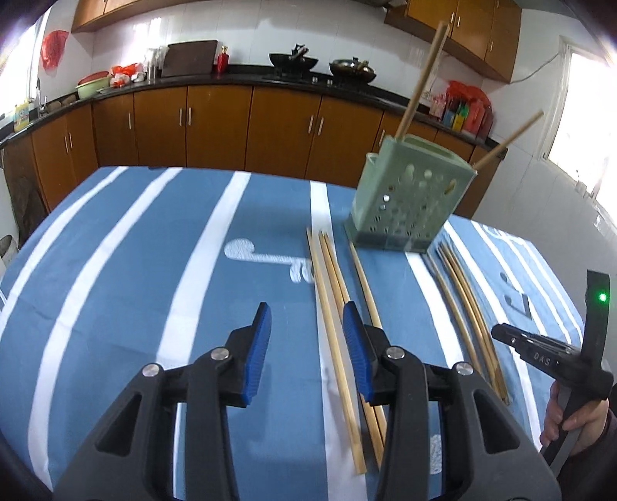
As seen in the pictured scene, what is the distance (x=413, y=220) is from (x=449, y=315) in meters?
0.127

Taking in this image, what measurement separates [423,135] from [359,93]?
0.495m

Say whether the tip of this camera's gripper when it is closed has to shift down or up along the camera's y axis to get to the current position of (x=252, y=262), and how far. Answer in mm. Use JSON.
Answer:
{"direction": "up", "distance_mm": 23}

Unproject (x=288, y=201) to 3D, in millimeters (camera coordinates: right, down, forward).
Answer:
(-29, -73, 344)

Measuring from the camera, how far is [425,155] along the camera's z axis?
0.210m

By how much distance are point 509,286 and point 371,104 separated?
1231mm

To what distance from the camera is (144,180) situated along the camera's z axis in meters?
0.321

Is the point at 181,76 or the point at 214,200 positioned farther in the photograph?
the point at 181,76

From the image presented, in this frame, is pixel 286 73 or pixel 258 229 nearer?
pixel 258 229

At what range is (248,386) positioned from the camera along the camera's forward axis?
0.066 m

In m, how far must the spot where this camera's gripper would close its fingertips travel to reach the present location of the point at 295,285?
0.103

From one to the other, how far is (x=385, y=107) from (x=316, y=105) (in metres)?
0.409

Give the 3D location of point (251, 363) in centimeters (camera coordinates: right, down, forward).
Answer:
(-2.0, 3.9, 7.5)

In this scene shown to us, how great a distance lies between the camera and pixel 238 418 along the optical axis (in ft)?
0.425

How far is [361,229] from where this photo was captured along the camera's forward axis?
28.3cm

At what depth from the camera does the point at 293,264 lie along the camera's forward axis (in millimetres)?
253

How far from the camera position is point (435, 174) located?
0.745 feet

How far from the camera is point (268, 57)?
1292 millimetres

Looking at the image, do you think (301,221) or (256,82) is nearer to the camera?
(301,221)

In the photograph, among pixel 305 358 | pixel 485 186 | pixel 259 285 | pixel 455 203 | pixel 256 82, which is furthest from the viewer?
pixel 485 186

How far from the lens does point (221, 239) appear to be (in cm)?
25.8

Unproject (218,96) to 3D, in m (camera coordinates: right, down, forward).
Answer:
(-0.489, -0.845, 1.029)

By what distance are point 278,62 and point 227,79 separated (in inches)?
14.43

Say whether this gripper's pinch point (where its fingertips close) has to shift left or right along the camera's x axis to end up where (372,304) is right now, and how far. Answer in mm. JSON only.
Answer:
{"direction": "right", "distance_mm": 65}

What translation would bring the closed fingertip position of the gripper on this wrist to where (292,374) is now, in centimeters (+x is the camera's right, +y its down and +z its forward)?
(-1.2, 6.0, 3.5)

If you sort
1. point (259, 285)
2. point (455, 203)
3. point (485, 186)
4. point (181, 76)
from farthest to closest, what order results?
1. point (485, 186)
2. point (181, 76)
3. point (455, 203)
4. point (259, 285)

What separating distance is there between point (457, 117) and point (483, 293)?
1.955 metres
